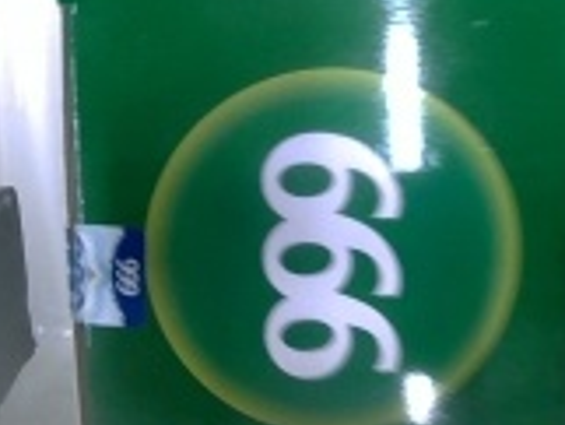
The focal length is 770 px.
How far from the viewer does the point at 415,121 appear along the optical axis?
0.339ft

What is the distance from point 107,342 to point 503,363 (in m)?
0.057

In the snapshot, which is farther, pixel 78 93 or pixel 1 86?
pixel 1 86

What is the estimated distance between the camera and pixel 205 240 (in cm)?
10.7

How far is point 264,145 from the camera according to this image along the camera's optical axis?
0.105 meters

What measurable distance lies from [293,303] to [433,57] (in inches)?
1.54

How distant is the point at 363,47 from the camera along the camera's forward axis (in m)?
0.102

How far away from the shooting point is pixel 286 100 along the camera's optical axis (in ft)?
0.339

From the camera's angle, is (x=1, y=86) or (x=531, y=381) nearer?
(x=531, y=381)

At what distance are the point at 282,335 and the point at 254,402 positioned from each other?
0.011 metres

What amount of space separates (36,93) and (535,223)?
0.438 ft

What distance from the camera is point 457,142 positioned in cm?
10.4

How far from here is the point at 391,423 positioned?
0.367 feet

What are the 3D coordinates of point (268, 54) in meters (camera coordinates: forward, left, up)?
(0.102, 0.002, 0.021)

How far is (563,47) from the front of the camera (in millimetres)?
101

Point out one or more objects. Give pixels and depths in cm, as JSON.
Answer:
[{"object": "green carton", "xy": [328, 240], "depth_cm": 10.7}]

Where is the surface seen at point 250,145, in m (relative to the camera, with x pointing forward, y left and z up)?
(0.105, 0.004, 0.009)
